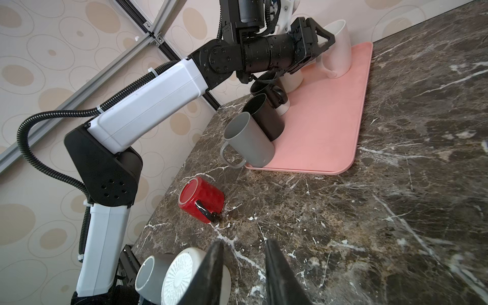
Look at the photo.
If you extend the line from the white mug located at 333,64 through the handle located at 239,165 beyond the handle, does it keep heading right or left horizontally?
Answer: Left.
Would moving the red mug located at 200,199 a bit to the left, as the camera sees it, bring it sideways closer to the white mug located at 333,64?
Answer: No.
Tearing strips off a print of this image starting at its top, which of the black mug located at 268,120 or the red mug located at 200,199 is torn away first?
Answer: The black mug.
